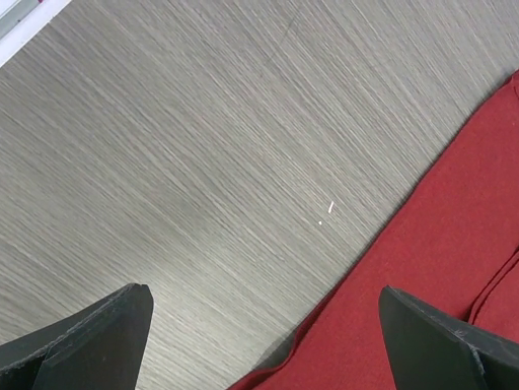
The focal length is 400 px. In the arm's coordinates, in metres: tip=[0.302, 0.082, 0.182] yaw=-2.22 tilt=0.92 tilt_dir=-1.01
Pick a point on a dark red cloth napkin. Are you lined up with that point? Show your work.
Dark red cloth napkin: pixel (478, 244)
Spot straight below the gripper: (173, 261)
Error right in the picture ≈ 0.334 m
Error up in the picture ≈ 0.009 m
Picture right, in the arm's axes = (cos(yaw), sin(yaw)) = (cos(-2.22), sin(-2.22)) = (-0.605, -0.797)
Picture up, in the arm's axes = (-sin(yaw), cos(yaw)) = (0.797, -0.605)
Move = error right · picture right + error up · picture up = 0.334 · (-0.605, -0.797) + 0.009 · (0.797, -0.605) = (-0.195, -0.272) m
Target = tip + move = (0.302, 0.082) + (-0.195, -0.272) = (0.107, -0.190) m
Length of the move = √((-0.195)² + (-0.272)²) = 0.335 m
Lined up (within 0.02 m)? 0.335 ≥ 0.02, so no
